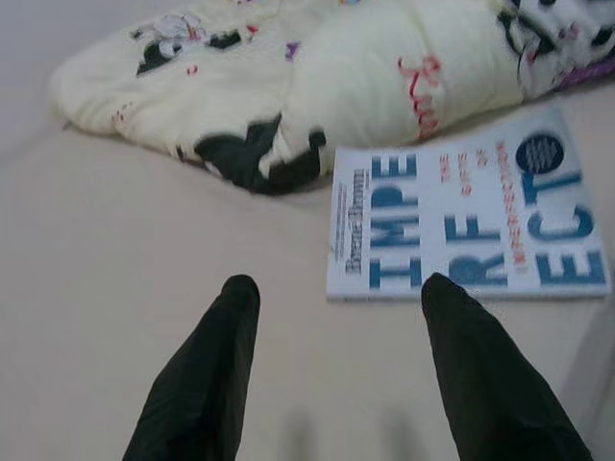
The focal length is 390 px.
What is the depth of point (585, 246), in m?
0.278
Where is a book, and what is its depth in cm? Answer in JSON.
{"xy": [465, 226], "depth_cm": 31.0}
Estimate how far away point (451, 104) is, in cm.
38.4
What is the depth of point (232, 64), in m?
0.563
